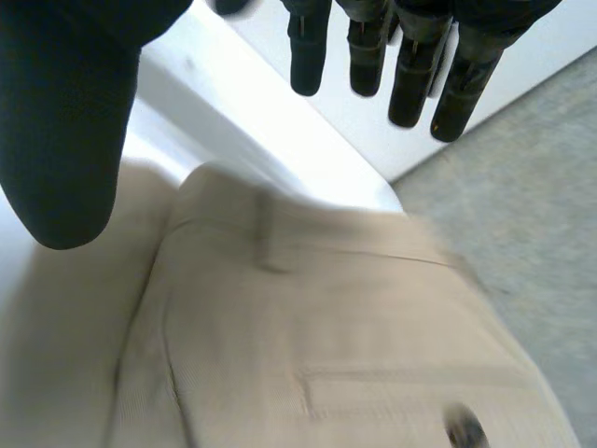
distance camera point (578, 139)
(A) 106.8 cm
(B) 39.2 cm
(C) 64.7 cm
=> C
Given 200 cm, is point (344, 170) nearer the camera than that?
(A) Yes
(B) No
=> A
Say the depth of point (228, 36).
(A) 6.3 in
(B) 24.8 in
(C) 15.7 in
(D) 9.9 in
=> B
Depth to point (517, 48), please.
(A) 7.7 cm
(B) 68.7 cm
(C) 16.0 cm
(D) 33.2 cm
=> B
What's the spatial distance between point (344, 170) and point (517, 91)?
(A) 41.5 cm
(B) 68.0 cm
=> A
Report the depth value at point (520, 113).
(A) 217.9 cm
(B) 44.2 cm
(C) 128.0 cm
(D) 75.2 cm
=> D
